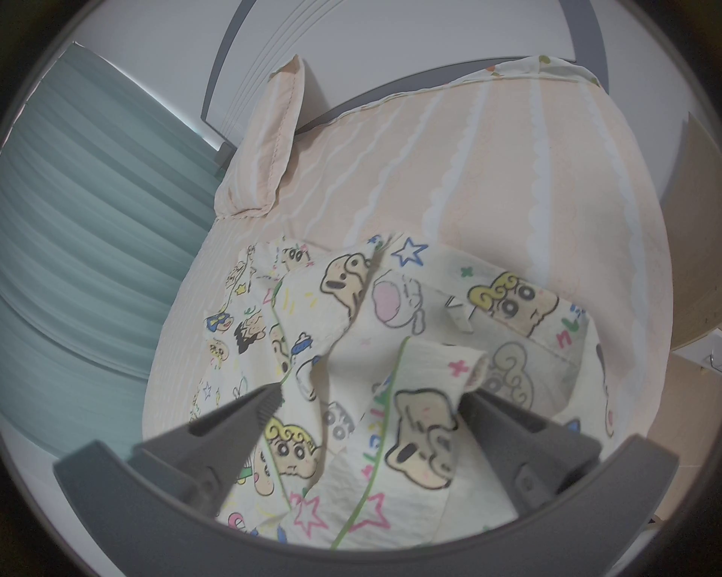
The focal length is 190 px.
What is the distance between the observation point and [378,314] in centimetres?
12.9

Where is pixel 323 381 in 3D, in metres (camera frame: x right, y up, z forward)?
(-0.025, -0.061, 0.120)

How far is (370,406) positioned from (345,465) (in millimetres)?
44

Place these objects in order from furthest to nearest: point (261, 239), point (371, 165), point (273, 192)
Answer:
point (273, 192)
point (261, 239)
point (371, 165)

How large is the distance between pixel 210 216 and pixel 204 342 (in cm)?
135.6

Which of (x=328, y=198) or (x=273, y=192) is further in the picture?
(x=273, y=192)

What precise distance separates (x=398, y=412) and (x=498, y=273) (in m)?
0.096

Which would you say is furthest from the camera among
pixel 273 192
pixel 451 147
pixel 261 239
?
pixel 273 192

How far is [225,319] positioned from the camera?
0.230 meters

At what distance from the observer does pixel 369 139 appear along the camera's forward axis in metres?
0.270

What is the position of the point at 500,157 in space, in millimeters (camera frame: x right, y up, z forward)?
(126, 119, 131)

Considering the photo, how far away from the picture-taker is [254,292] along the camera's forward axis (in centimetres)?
19.0

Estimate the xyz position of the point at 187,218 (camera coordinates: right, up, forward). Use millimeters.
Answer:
(-1209, 492, 1027)

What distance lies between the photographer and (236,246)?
37.9 cm

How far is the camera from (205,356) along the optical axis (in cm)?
26.7

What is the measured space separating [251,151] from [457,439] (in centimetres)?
56.9

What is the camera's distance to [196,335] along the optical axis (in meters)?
0.339

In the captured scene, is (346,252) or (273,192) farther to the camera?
(273,192)

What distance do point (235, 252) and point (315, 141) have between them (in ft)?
1.136

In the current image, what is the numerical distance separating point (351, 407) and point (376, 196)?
0.191 metres

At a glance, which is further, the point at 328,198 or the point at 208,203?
the point at 208,203

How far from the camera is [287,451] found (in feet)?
0.343

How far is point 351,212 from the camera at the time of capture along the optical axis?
20.3 centimetres
